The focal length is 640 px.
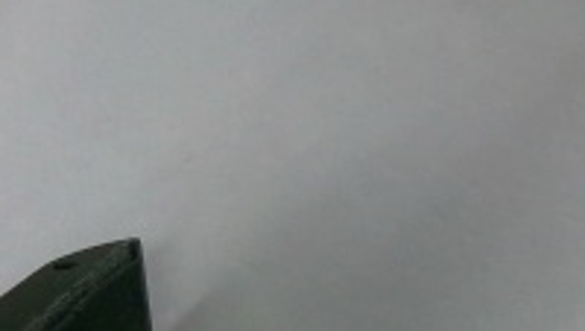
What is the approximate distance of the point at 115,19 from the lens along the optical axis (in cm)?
14.0

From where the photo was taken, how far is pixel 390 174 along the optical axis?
0.11 meters

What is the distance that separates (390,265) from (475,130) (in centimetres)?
3.1

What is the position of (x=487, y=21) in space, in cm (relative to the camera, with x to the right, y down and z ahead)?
(4.0, -2.9, 12.8)

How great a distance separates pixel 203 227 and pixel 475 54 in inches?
2.44

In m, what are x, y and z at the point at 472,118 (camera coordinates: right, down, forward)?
(0.034, -0.009, 0.117)

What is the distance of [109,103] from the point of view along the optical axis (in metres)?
0.13

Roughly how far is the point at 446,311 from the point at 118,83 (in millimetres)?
77

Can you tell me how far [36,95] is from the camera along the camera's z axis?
0.437ft

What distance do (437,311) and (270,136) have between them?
0.148ft

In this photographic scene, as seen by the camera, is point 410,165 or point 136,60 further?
point 136,60

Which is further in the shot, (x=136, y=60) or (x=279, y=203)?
(x=136, y=60)

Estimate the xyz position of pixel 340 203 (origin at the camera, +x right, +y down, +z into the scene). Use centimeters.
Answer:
(0.9, 0.7, 11.2)

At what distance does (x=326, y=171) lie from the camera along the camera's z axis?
0.12 meters

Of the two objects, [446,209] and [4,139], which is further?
[4,139]

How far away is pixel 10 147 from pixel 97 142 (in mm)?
16

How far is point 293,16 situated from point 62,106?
48 millimetres

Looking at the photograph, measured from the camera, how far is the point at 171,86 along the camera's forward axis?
5.12 inches

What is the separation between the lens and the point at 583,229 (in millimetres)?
103

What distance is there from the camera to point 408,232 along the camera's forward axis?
0.11 metres

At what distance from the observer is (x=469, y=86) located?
0.12 metres
